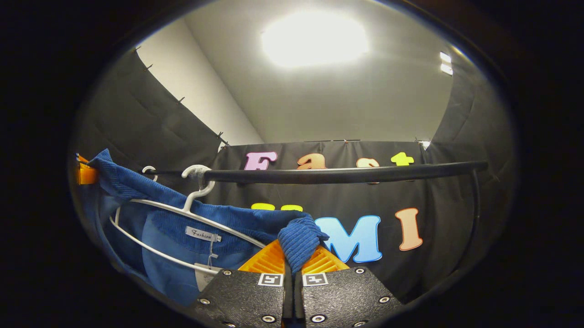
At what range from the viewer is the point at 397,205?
681mm

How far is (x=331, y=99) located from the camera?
1.85m

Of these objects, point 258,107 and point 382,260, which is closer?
point 382,260

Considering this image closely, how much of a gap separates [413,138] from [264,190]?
3.04 metres

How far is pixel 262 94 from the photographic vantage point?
1.87 meters

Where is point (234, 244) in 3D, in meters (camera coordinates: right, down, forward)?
(-0.090, 0.136, 0.183)

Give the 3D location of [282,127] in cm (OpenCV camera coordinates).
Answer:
(-20.0, -82.3, 257.4)

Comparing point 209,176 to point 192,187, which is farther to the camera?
point 192,187

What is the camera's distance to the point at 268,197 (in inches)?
36.97

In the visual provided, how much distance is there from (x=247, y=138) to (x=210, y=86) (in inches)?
46.55

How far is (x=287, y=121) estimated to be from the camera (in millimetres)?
2415

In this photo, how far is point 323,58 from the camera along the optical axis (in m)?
1.24

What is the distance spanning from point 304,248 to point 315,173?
0.09m

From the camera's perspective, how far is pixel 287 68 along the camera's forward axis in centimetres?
143.2

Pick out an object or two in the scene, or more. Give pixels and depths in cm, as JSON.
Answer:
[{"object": "shirt", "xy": [191, 218], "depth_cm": 18.0}]

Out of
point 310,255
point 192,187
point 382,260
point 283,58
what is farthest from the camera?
point 283,58

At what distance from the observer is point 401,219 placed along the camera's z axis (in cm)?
60.8

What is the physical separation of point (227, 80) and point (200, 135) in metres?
1.16
